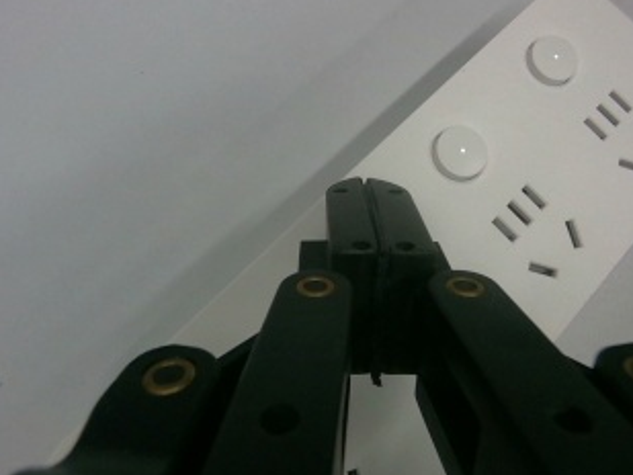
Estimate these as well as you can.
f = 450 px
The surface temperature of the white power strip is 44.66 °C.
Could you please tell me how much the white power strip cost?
Can't tell from the photo.
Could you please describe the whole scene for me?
A black gripper with its two fingers closed together reaches in from the bottom of the view. Beyond it, a white power strip with round buttons and slotted sockets lies diagonally on a plain, pale grey surface.
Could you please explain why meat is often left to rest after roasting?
Resting lets the juices settle back through the meat, so less is lost when it is carved.
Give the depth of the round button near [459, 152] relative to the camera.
11.9 cm
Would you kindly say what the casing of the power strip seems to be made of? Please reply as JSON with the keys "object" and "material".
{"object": "power strip casing", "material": "plastic"}
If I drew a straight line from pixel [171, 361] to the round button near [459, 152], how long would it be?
9.1 cm
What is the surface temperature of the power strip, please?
44.66 °C
